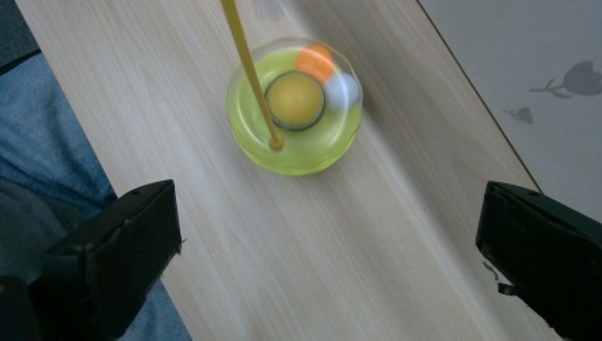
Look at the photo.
point column 114, row 311 distance from viewpoint: 6.2 centimetres
additional distance point column 435, row 161 beyond the toy seen at column 294, row 107: 5.1 centimetres
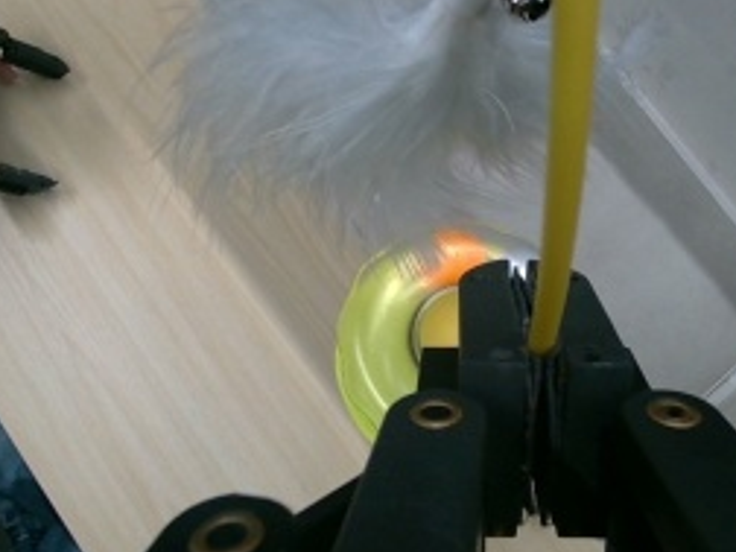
point column 679, row 427 distance from viewpoint: 6.8 centimetres
additional distance point column 287, row 410 beyond point column 722, row 433: 42.1 centimetres
